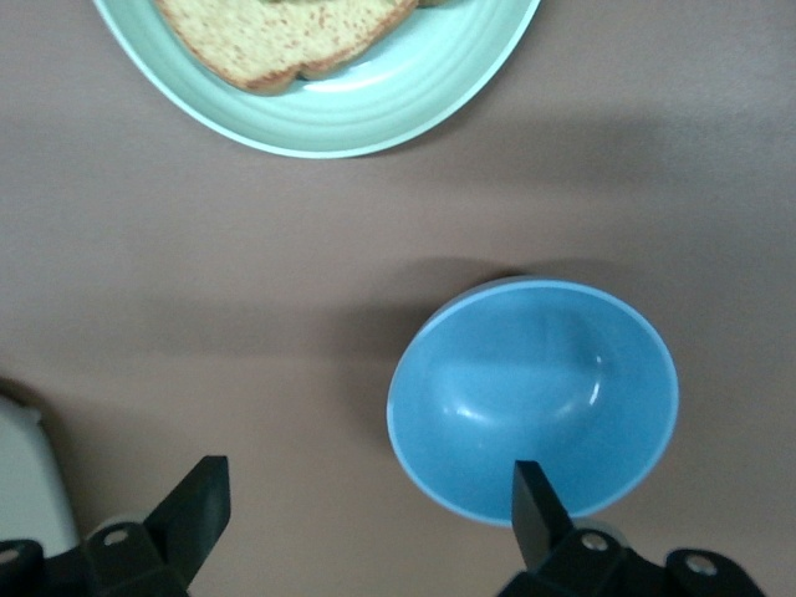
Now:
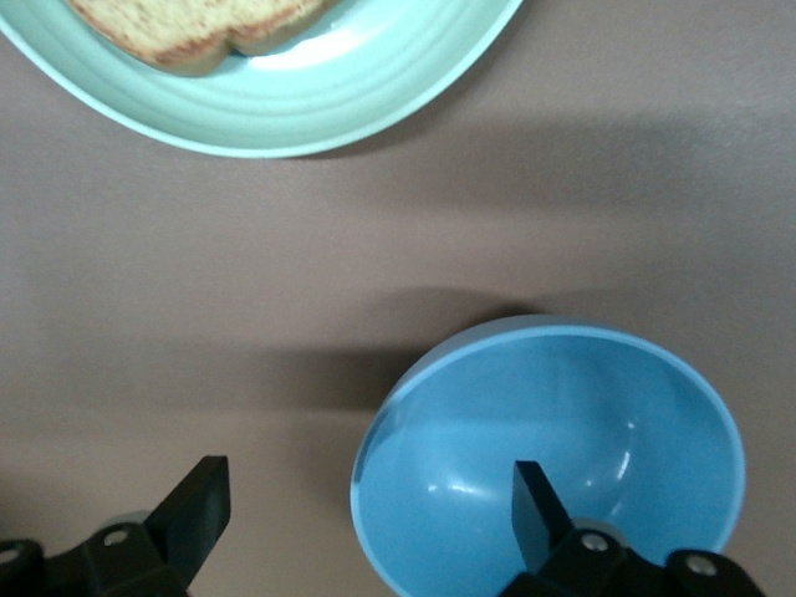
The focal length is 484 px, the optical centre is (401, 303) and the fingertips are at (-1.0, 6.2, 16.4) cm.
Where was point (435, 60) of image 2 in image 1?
[453, 85]
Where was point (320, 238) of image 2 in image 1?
[360, 218]
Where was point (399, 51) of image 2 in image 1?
[425, 77]
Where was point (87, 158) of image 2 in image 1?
[183, 156]
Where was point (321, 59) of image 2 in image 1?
[364, 83]
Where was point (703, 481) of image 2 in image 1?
[651, 401]
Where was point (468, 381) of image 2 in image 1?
[474, 330]
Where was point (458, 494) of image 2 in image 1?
[466, 419]
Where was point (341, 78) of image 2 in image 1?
[380, 97]
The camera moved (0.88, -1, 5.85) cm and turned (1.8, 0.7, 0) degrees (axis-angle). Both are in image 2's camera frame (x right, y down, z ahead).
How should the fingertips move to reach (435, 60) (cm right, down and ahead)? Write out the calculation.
Same point in image 1: (453, 85)
Lens distortion: small
Corrected for the turn = (453, 85) rotated by (-1.8, -0.7, 0) degrees = (446, 103)
Shift in y = 103 − 60 = 43 px
Pixels from centre = 103 − 303 = -200 px
Depth = (focal length × move down − pixels from centre × move ahead) ÷ shift = (484 × (-1) − (-200) × 5.85) ÷ 43 = (-484 − (-1170)) ÷ 43 = 686 ÷ 43 = 16.0 cm
Right of the camera = (x − centre x) × depth ÷ focal length = (435 − 401) × 16.0 ÷ 484 = 1.1 cm
Down from the camera = (y − centre y) × depth ÷ focal length = (60 − 303) × 16.0 ÷ 484 = -8.0 cm
From the fingertips = (right, down, depth) − fingertips = (1.1, -8.0, 16.0) − (-1.0, 6.2, 16.4) = (2.1, -14.2, -0.4) cm
Would the fingertips close on that exact spot? no
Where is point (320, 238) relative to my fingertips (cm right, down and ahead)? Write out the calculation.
Same point in image 1: (360, 218)
Lens distortion: small
Corrected for the turn = (360, 218) rotated by (-1.8, -0.7, 0) degrees = (354, 234)
Shift in x = 354 − 320 = 34 px
Pixels from centre = 354 − 401 = -47 px
Depth = (focal length × move right − pixels from centre × move ahead) ÷ shift = (484 × 0.88 − (-47) × 5.85) ÷ 34 = (425.92 − (-274.95)) ÷ 34 = 700.87 ÷ 34 = 20.6 cm
Right of the camera = (x − centre x) × depth ÷ focal length = (320 − 401) × 20.6 ÷ 484 = -3.4 cm
Down from the camera = (y − centre y) × depth ÷ focal length = (238 − 303) × 20.6 ÷ 484 = -2.8 cm
From the fingertips = (right, down, depth) − fingertips = (-3.4, -2.8, 20.6) − (-1.0, 6.2, 16.4) = (-2.4, -9.0, 4.2) cm
Would the fingertips close on that exact spot? no
